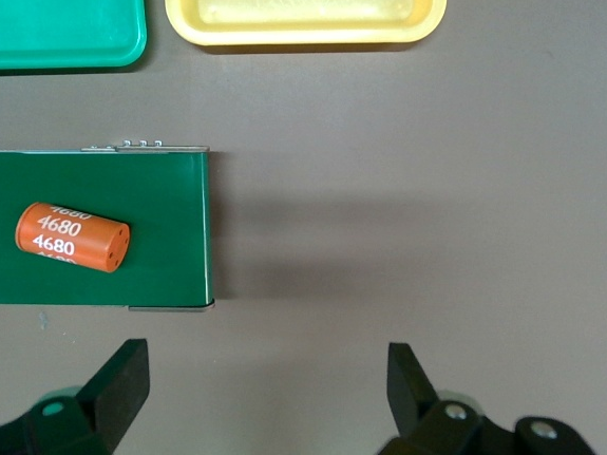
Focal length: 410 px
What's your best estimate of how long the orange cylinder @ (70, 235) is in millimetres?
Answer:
Around 97 millimetres long.
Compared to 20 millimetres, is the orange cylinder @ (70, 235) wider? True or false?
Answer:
true
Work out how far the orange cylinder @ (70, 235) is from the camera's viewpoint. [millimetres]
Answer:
361 millimetres.
